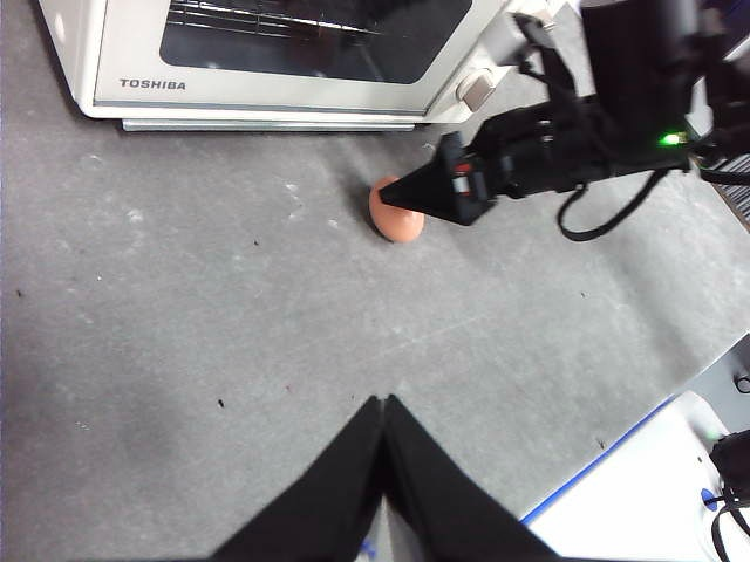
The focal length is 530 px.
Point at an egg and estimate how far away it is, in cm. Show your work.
Pixel: (393, 218)
Edge pixels: (373, 186), (412, 239)
Size in pixels = sqrt((412 - 373)**2 + (239 - 186)**2) = 66 px
True size ~ 5.5 cm
Depth = focal length * true size / size in pixels = 530 * 5.5 / 66 = 44.2 cm
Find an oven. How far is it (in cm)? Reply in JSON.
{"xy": [142, 82], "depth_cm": 33.7}
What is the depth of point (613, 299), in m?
0.582
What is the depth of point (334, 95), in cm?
43.3
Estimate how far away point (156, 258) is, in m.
0.342
